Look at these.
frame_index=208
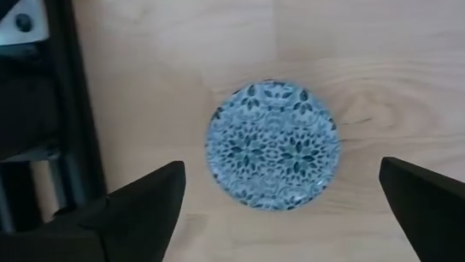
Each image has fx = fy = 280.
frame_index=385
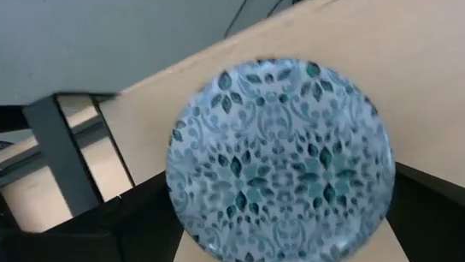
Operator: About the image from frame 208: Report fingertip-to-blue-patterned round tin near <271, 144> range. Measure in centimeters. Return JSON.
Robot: {"estimate_cm": 2}
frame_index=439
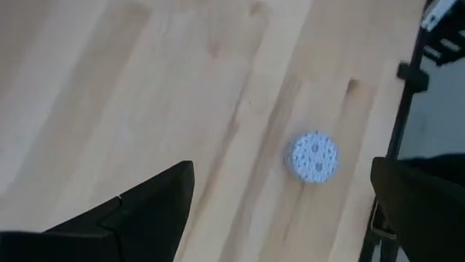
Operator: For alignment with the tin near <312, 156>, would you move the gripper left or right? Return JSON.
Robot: {"estimate": "right"}
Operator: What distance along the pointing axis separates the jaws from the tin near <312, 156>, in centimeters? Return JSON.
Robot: {"estimate_cm": 20}
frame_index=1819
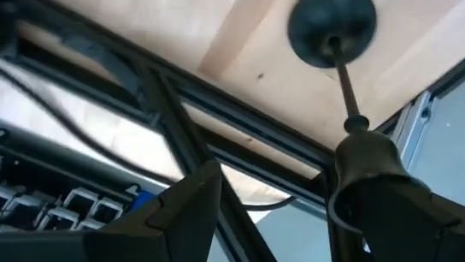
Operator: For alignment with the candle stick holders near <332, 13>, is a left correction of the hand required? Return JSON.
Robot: {"estimate": false}
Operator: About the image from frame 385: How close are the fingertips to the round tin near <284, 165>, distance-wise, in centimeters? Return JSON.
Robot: {"estimate_cm": 3}
